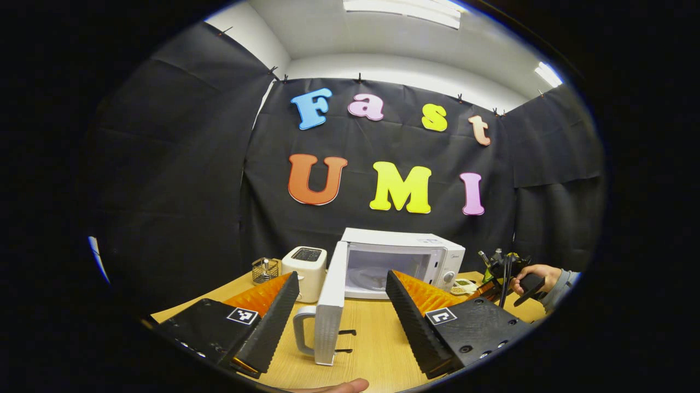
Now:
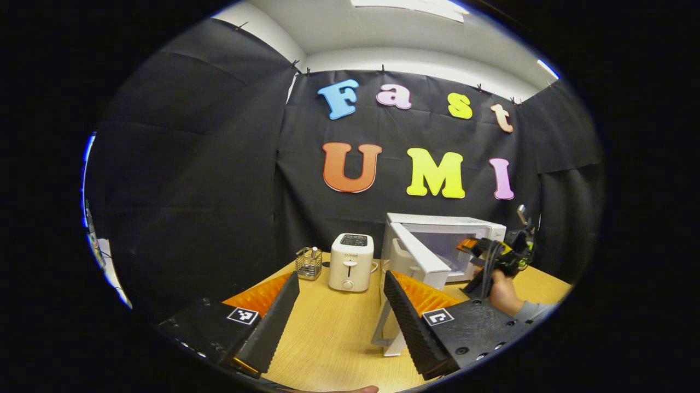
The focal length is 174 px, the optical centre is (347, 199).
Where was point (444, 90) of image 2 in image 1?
[420, 101]
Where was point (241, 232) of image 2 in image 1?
[208, 239]
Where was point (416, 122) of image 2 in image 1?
[386, 134]
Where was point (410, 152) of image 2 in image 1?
[376, 165]
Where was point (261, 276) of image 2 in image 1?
[228, 281]
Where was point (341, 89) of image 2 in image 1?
[314, 99]
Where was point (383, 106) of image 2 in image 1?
[353, 117]
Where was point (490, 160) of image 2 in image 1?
[461, 175]
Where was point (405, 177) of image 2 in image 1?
[369, 191]
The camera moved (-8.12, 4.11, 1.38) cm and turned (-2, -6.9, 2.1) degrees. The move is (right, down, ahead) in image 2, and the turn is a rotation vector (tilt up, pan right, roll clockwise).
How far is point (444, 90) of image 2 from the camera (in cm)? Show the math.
In image 1: (420, 101)
Lens distortion: too large to triangulate
Estimated depth ≈ 80.4 cm
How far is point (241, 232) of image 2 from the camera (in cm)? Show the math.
In image 1: (208, 239)
Lens distortion: too large to triangulate
Estimated depth ≈ 64.4 cm
